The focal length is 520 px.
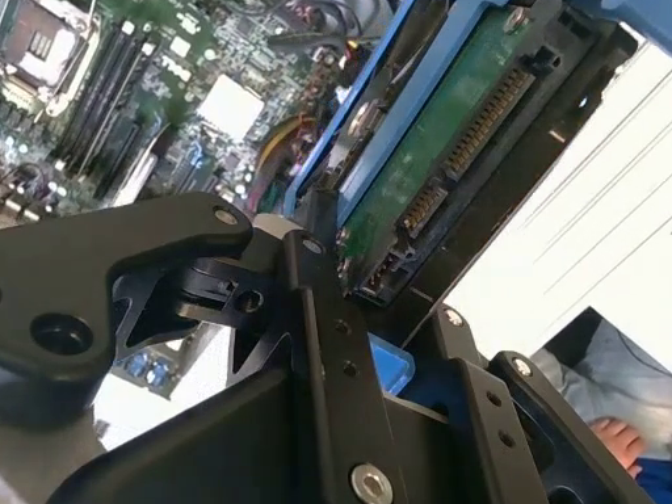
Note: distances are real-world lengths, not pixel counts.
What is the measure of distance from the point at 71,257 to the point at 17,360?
0.02 meters

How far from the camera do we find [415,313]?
0.12 meters

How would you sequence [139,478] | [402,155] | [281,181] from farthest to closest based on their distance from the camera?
[281,181] > [402,155] > [139,478]

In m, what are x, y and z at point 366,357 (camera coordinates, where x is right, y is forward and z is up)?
(0.005, 0.089, -0.018)

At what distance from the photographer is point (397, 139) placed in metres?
0.14

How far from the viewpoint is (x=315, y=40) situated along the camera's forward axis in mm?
450

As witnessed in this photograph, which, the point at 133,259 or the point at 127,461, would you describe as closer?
the point at 127,461

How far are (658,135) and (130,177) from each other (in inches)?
19.61

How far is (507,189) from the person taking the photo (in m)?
0.11

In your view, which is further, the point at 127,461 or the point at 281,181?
the point at 281,181

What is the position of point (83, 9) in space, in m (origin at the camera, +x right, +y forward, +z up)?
(-0.212, 0.435, 0.203)

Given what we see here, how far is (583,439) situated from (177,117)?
45.5 cm

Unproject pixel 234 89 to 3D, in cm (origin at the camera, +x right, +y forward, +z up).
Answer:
(-9.1, 46.5, 14.5)

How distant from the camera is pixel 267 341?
0.10 m

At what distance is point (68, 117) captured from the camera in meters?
0.48

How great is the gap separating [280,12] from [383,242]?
379 millimetres

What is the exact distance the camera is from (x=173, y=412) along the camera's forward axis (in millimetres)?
451

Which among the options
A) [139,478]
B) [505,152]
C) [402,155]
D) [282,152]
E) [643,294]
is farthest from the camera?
[643,294]

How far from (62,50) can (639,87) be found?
0.53m

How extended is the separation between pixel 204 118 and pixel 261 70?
7.0 centimetres

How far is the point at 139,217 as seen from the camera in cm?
9.4

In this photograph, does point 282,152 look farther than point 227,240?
Yes

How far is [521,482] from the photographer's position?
7.9 centimetres
